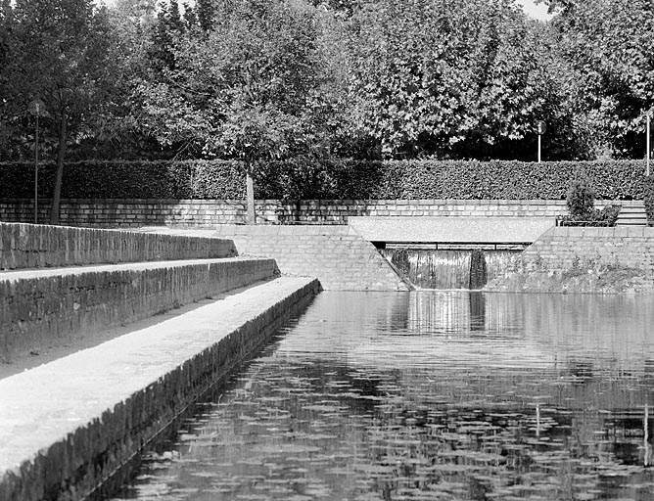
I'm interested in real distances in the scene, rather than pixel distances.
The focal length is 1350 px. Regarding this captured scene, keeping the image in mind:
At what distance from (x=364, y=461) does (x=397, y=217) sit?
41503mm

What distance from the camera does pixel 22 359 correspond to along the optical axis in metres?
10.5

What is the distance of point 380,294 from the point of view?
39.5 meters

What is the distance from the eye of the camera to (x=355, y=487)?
743 centimetres

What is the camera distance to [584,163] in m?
54.8

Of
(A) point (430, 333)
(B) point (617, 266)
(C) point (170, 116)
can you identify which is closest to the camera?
(A) point (430, 333)

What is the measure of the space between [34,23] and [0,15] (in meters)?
1.38

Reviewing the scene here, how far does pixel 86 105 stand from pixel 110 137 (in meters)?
7.97

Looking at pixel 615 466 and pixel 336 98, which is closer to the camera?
pixel 615 466

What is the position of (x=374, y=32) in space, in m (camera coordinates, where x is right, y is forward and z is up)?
(2.24, 63.38, 10.26)

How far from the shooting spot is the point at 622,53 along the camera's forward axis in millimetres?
62188

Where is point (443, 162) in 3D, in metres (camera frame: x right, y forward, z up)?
(4.79, 55.59, 3.62)

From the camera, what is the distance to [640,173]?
180 ft

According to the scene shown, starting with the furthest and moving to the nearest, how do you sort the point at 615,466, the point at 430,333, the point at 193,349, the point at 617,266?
the point at 617,266, the point at 430,333, the point at 193,349, the point at 615,466

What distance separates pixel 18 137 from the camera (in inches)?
2400

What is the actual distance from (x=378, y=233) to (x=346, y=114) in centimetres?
1442

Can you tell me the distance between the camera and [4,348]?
10.2 meters

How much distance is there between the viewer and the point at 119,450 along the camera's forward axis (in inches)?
314

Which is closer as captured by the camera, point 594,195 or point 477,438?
point 477,438

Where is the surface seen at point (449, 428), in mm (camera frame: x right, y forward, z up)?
(902, 9875, -1304)

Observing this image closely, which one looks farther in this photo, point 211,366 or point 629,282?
point 629,282

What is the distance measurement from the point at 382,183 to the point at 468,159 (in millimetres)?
6657

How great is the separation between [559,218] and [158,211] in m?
18.1
